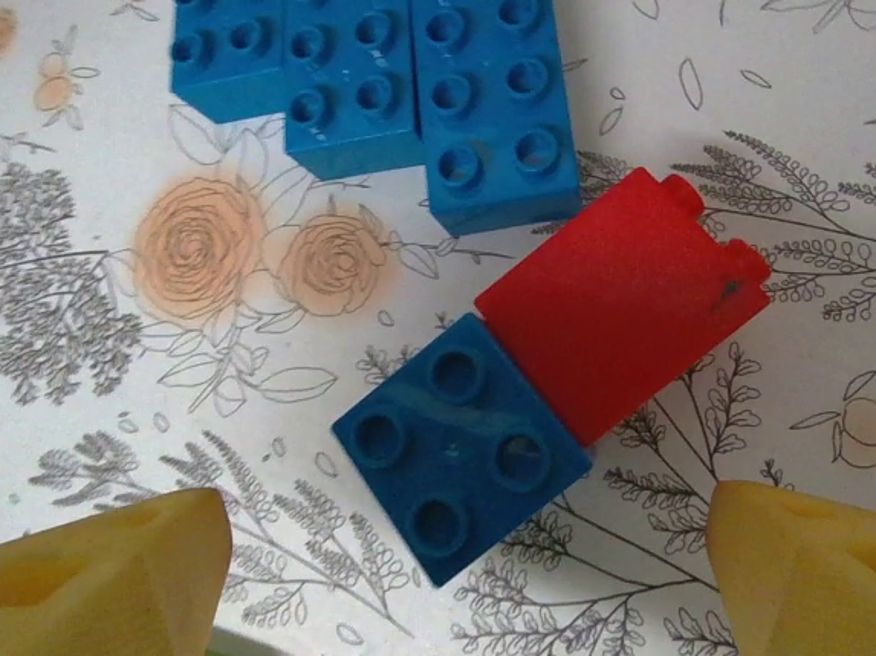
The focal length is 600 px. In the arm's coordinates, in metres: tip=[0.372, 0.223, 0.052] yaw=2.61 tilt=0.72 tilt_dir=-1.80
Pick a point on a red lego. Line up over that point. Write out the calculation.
Red lego: at (632, 292)
Spot straight below the gripper: (469, 516)
Error right in the picture ≈ 0.028 m
Error up in the picture ≈ 0.036 m
Picture right, in the arm's axes = (cos(yaw), sin(yaw)) = (cos(2.61), sin(2.61)) = (-0.862, 0.507)
Picture up, in the arm's axes = (-sin(yaw), cos(yaw)) = (-0.507, -0.862)
Move = error right · picture right + error up · picture up = 0.028 · (-0.862, 0.507) + 0.036 · (-0.507, -0.862) = (-0.042, -0.017) m
Goal = tip + move = (0.372, 0.223) + (-0.042, -0.017) = (0.330, 0.206) m
Distance to move = √((-0.042)² + (-0.017)²) = 0.045 m
Already lined up (within 0.02 m)? 0.045 ≥ 0.02, so no
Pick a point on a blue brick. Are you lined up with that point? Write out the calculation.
Blue brick: at (454, 442)
Spot straight below the gripper: (469, 516)
Error right in the picture ≈ -0.002 m
Error up in the picture ≈ 0.012 m
Picture right, in the arm's axes = (cos(yaw), sin(yaw)) = (cos(2.61), sin(2.61)) = (-0.862, 0.507)
Picture up, in the arm's axes = (-sin(yaw), cos(yaw)) = (-0.507, -0.862)
Move = error right · picture right + error up · picture up = -0.002 · (-0.862, 0.507) + 0.012 · (-0.507, -0.862) = (-0.004, -0.011) m
Goal = tip + move = (0.372, 0.223) + (-0.004, -0.011) = (0.368, 0.212) m
Distance to move = √((-0.004)² + (-0.011)²) = 0.012 m
Lined up (within 0.02 m)? 0.012 < 0.02, so yes
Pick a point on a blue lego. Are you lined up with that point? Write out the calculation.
Blue lego: at (496, 127)
Spot straight below the gripper: (469, 516)
Error right in the picture ≈ 0.003 m
Error up in the picture ≈ 0.075 m
Picture right, in the arm's axes = (cos(yaw), sin(yaw)) = (cos(2.61), sin(2.61)) = (-0.862, 0.507)
Picture up, in the arm's axes = (-sin(yaw), cos(yaw)) = (-0.507, -0.862)
Move = error right · picture right + error up · picture up = 0.003 · (-0.862, 0.507) + 0.075 · (-0.507, -0.862) = (-0.041, -0.063) m
Goal = tip + move = (0.372, 0.223) + (-0.041, -0.063) = (0.331, 0.160) m
Distance to move = √((-0.041)² + (-0.063)²) = 0.075 m
Lined up (within 0.02 m)? 0.075 ≥ 0.02, so no
